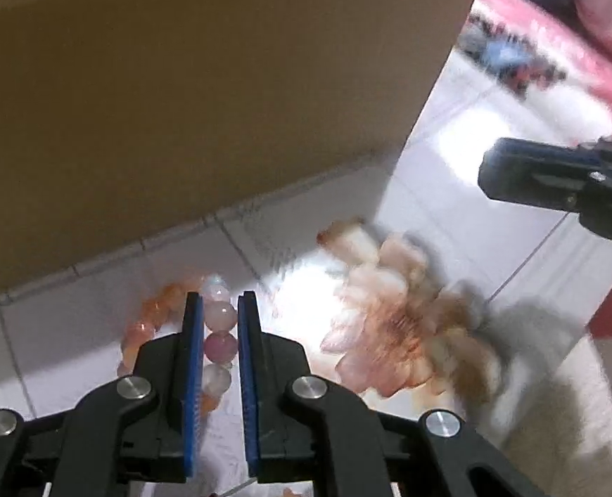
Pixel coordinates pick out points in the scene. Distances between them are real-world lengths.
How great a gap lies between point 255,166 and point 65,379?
0.369 feet

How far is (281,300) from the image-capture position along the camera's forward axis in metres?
0.173

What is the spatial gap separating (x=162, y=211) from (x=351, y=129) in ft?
0.318

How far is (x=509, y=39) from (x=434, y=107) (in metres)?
0.159

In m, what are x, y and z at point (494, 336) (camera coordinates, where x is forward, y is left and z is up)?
(0.191, -0.091, -0.043)

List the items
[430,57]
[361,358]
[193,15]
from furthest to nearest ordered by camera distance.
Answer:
[430,57], [361,358], [193,15]

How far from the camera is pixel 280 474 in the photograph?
0.238 ft

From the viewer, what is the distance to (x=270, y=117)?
0.154m

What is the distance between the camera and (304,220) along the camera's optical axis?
7.87 inches

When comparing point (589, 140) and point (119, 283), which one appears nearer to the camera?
point (119, 283)

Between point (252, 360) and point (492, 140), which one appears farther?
point (492, 140)

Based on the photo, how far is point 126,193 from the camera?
0.456 ft

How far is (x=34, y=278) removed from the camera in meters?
0.144

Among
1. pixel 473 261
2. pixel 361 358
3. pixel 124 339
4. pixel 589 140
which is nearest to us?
pixel 124 339

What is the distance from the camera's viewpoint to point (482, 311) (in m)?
0.197

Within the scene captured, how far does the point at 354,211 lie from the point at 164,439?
6.24 inches

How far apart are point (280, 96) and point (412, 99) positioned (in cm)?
9.8

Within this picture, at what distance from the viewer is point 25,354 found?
12.9 centimetres

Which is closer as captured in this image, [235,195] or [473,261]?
[235,195]

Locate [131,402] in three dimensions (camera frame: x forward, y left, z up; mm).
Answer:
(73, 31, -30)

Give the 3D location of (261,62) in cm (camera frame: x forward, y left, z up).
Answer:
(12.7, 1.3, 5.8)

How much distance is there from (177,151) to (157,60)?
0.040 m

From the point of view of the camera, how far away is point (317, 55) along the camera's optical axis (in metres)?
0.140
